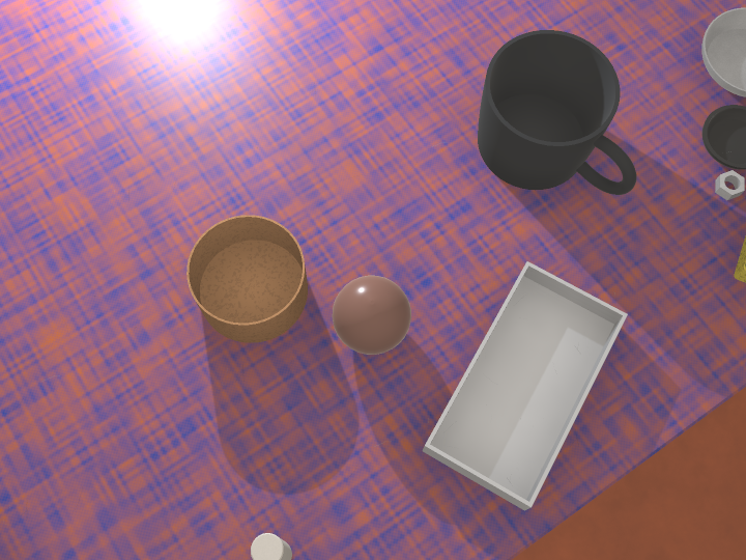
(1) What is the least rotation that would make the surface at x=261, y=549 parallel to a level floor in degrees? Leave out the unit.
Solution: 0
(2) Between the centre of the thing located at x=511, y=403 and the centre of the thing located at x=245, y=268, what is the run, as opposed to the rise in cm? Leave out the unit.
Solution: 21.3
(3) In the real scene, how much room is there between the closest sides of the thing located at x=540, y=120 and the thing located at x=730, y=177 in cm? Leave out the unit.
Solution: 8.6
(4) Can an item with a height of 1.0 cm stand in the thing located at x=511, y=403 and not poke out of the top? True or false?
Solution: true
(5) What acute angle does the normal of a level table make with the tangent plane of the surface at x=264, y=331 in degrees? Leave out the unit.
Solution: 0
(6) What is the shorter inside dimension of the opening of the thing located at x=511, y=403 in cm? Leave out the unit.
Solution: 7.6
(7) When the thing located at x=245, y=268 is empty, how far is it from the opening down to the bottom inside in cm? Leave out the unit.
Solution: 4.2
